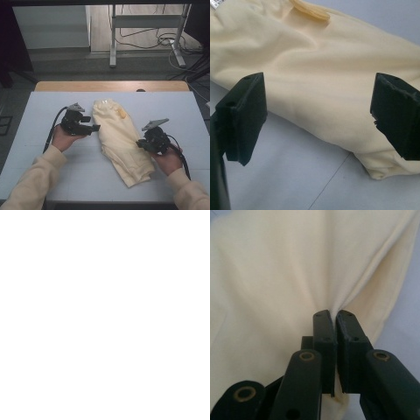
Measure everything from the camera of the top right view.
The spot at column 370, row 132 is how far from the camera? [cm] 17.0 cm.
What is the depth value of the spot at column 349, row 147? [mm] It's roughly 172 mm from the lens.
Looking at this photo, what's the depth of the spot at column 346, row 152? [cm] Around 18.9 cm.
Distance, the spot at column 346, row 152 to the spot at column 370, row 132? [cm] roughly 3.4 cm
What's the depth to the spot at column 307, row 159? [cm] It's roughly 17.6 cm from the lens.
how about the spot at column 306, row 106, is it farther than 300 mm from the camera no
